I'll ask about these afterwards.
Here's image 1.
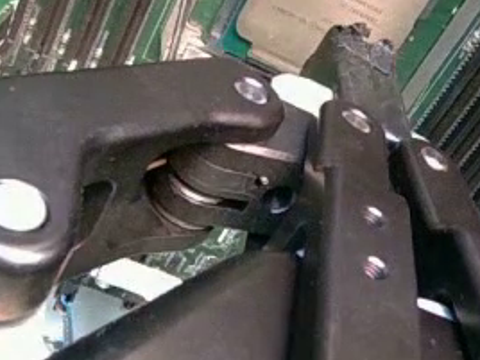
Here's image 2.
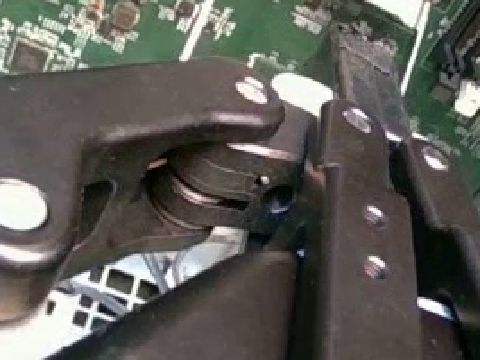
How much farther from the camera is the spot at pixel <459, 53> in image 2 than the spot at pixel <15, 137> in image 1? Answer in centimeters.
14.0
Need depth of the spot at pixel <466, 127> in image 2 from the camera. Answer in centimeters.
24.5
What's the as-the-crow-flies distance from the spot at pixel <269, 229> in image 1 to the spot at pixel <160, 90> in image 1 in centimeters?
3.1
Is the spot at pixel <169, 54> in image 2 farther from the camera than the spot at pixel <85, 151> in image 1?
yes
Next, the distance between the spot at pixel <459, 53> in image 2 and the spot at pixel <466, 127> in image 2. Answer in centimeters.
3.5
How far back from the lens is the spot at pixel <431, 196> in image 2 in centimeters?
11.4
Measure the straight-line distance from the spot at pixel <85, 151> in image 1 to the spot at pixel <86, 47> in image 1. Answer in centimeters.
13.2
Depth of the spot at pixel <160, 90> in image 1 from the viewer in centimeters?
10.1
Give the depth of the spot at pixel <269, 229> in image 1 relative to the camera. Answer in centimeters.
11.8
